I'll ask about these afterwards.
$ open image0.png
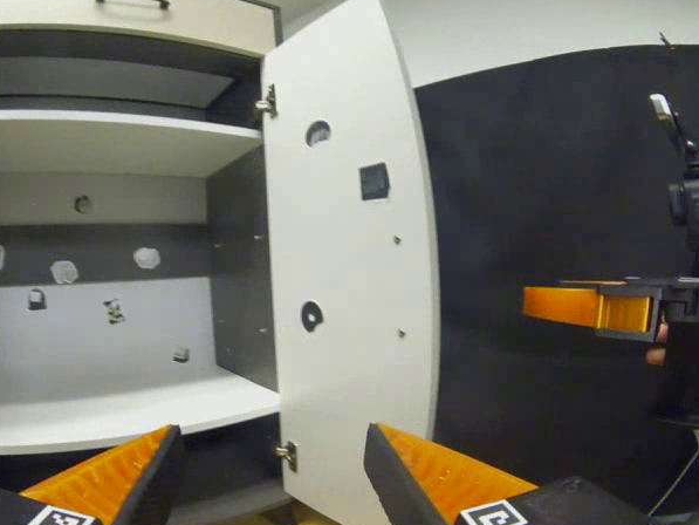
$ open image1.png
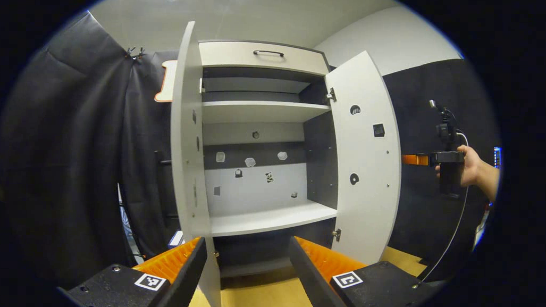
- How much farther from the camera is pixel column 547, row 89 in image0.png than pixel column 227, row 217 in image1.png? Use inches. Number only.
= 18.5
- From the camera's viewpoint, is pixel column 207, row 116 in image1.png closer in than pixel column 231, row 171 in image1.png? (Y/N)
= Y.
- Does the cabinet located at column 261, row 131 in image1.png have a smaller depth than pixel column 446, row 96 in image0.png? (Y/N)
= Y.
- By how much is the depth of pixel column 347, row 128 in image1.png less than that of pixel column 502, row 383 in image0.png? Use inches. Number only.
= 24.2
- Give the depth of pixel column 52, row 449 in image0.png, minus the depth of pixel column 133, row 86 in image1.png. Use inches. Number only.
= -13.9
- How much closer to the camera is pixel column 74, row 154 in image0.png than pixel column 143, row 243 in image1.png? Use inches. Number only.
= 5.2
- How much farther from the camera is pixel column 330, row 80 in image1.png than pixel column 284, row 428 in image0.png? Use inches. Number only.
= 3.3
